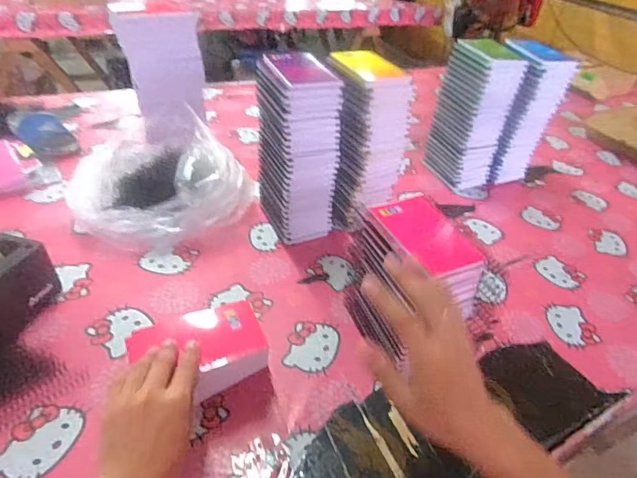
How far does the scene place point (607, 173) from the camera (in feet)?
3.467

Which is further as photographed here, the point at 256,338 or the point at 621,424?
the point at 621,424

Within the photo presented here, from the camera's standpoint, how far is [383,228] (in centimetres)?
49.9

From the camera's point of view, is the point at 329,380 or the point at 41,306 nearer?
the point at 329,380

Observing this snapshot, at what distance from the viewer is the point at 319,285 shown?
69.9 cm

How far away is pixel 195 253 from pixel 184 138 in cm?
25.9

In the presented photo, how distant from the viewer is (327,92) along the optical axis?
61.8 cm

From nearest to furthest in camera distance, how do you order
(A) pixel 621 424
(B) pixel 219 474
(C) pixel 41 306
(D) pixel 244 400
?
1. (B) pixel 219 474
2. (D) pixel 244 400
3. (C) pixel 41 306
4. (A) pixel 621 424

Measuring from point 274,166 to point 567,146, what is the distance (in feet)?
2.995

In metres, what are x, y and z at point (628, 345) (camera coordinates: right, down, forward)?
(0.476, 0.163, 0.632)

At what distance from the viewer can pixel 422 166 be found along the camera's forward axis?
1.025m

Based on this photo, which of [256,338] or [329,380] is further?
[329,380]

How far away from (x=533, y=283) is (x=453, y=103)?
406 mm

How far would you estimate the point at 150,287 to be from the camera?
684mm

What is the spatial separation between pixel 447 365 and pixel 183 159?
1.798 ft

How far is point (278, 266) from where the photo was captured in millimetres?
733

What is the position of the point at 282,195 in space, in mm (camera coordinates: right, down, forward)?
(-60, -73, 725)

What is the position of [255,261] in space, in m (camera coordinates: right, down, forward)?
(-0.105, 0.037, 0.738)

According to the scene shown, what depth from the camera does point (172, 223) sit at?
2.394 feet

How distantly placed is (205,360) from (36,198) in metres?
0.575

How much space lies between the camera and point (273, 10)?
7.309ft

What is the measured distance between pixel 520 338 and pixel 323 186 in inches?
15.34

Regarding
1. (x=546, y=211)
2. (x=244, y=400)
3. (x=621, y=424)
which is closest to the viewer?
(x=244, y=400)
